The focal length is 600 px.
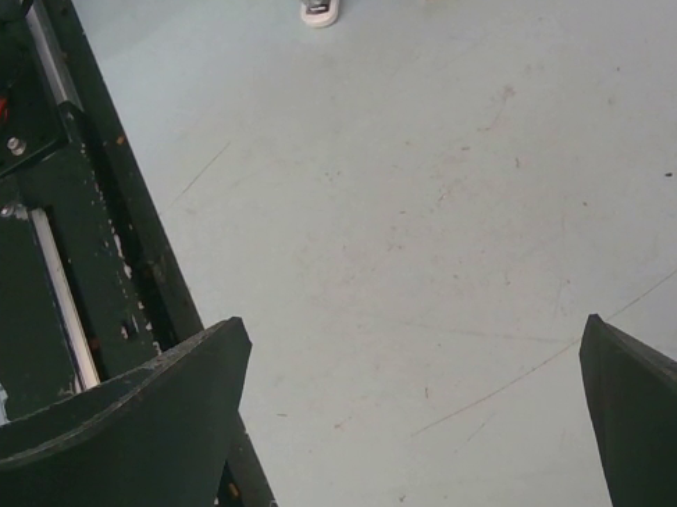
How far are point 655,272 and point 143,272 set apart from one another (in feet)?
1.170

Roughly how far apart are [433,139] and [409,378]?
0.168 m

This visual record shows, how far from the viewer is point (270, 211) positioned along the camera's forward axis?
1.455 feet

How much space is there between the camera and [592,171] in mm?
377

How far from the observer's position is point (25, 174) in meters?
0.523

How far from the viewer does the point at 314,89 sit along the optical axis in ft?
1.530

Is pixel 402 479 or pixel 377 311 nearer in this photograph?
pixel 402 479

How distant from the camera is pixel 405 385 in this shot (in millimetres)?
372

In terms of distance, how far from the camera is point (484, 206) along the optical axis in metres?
0.394

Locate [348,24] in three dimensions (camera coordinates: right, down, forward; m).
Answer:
(0.009, -0.180, 0.476)

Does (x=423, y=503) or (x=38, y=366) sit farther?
(x=38, y=366)

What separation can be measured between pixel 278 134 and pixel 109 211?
14.5cm

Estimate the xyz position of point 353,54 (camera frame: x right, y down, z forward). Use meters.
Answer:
(0.013, -0.152, 0.465)

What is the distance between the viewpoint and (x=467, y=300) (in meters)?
0.377

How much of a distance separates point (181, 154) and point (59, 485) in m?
0.431

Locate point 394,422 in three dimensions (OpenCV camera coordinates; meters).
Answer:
(0.035, 0.105, 0.367)

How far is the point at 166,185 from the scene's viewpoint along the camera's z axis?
18.86 inches

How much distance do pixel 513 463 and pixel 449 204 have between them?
6.71 inches

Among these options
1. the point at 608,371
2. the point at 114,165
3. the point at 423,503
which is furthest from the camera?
the point at 114,165

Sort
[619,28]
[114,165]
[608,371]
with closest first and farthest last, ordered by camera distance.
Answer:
[608,371]
[619,28]
[114,165]

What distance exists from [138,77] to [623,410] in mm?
501

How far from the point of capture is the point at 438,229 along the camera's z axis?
0.398 metres

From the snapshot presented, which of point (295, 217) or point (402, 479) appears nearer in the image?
point (402, 479)
